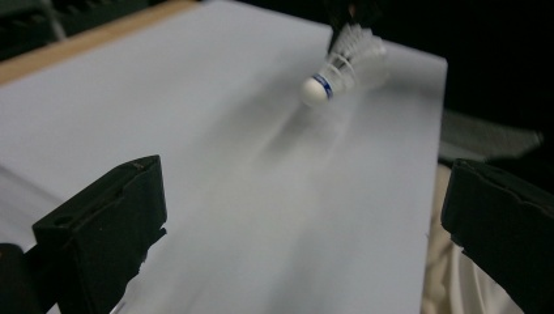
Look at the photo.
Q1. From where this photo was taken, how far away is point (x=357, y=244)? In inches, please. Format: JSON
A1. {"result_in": 9.4}

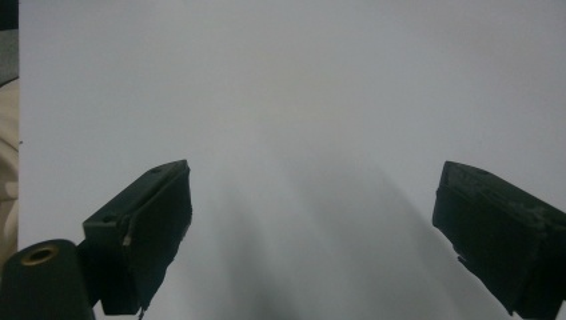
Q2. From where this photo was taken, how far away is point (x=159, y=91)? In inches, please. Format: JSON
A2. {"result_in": 8.3}

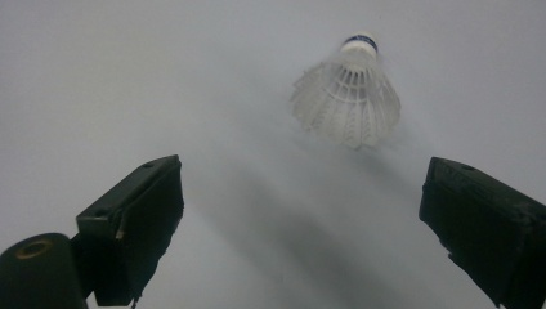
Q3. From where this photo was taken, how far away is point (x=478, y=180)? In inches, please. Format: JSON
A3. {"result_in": 2.6}

